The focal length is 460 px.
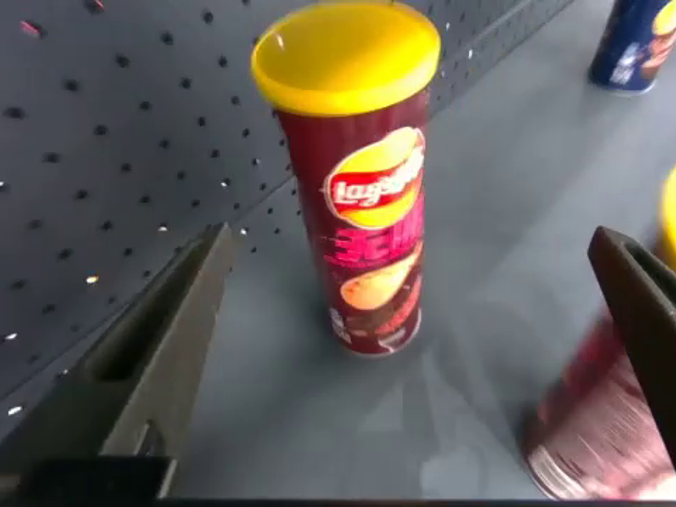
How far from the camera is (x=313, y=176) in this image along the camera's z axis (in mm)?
196

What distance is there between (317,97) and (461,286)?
0.218 metres

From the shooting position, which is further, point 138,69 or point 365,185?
point 138,69

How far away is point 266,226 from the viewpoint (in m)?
0.380

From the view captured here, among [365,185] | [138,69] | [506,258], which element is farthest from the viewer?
[506,258]

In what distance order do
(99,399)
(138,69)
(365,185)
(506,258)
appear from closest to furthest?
1. (99,399)
2. (365,185)
3. (138,69)
4. (506,258)

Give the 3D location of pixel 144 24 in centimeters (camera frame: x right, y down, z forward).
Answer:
(-10.1, -12.1, 25.2)

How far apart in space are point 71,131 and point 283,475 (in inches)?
8.83

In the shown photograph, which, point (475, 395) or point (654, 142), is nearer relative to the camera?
point (475, 395)

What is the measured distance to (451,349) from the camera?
1.011 feet

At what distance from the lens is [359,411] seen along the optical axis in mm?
291

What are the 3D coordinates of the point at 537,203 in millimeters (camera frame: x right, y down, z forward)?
(172, -43, 381)

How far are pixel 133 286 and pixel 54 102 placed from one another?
0.409 ft

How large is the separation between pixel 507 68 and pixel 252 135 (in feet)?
1.118

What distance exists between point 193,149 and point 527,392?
0.265 m

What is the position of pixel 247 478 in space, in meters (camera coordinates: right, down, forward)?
(-0.054, 0.135, 0.277)

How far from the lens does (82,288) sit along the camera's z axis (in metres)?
0.294

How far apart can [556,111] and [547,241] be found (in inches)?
7.09

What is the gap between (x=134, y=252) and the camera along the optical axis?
0.307 metres

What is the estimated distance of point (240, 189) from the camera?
345 mm

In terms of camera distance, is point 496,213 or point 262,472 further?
point 496,213

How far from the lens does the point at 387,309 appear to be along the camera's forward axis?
10.58 inches

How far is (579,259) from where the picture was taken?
0.339m
